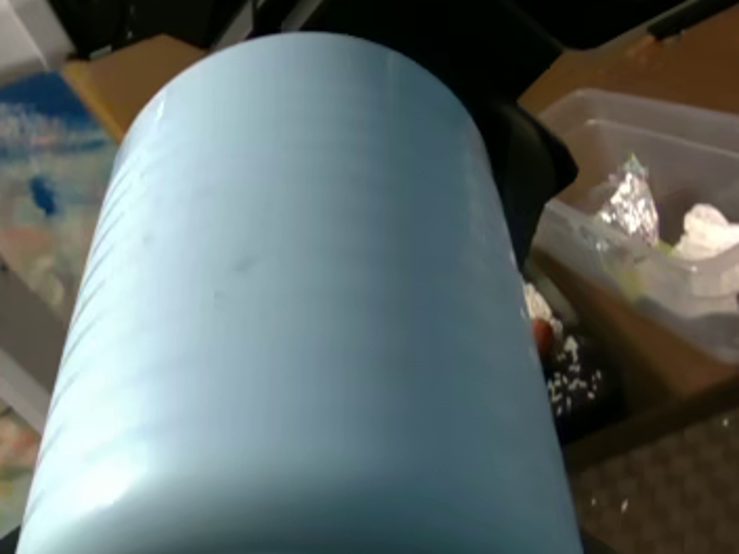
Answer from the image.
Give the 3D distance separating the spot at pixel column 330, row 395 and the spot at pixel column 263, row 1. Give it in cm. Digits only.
12.1
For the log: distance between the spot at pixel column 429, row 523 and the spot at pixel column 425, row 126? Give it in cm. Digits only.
5.8
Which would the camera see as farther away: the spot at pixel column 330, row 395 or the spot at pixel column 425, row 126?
spot at pixel column 425, row 126
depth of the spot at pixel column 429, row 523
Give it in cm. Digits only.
5.8
